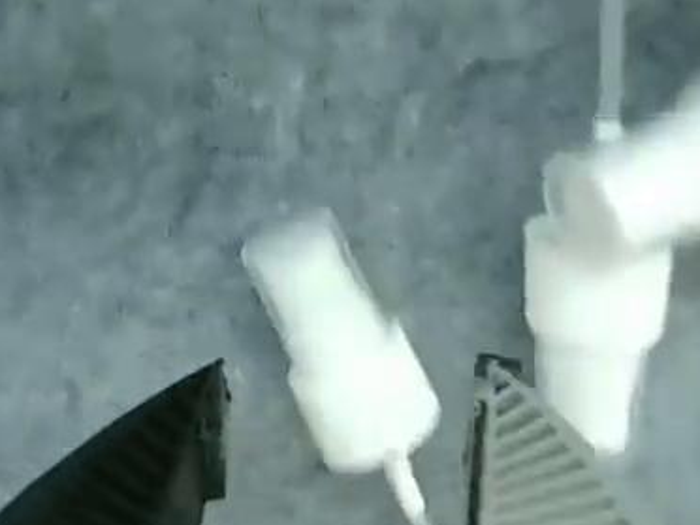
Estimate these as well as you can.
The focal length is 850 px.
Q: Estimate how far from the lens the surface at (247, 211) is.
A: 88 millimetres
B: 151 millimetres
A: B
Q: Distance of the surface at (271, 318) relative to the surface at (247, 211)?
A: 20 millimetres
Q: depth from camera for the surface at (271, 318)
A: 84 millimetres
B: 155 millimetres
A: B
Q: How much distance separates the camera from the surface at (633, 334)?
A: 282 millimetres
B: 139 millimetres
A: B
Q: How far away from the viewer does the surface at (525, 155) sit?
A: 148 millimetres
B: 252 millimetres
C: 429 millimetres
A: A
